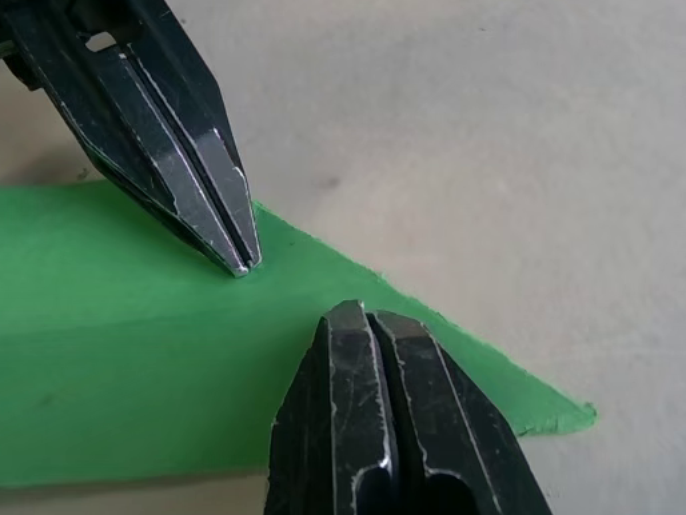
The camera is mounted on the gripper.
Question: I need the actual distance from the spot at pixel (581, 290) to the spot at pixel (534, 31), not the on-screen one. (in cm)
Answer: Best guess: 8.7 centimetres.

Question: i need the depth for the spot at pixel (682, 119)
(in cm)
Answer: Estimated at 13.4 centimetres.

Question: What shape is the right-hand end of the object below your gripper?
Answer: It tapers to a point, with a slanted upper edge.

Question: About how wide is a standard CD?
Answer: About 12 centimetres

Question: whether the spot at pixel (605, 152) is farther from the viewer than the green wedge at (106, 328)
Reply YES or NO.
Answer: YES

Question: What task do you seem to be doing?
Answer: Possibly picking up the green object

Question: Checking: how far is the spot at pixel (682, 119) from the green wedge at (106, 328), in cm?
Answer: 14.7 centimetres or so.

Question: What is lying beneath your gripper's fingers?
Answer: A flat green piece of material is lying on a pale surface beneath your gripper's fingers.

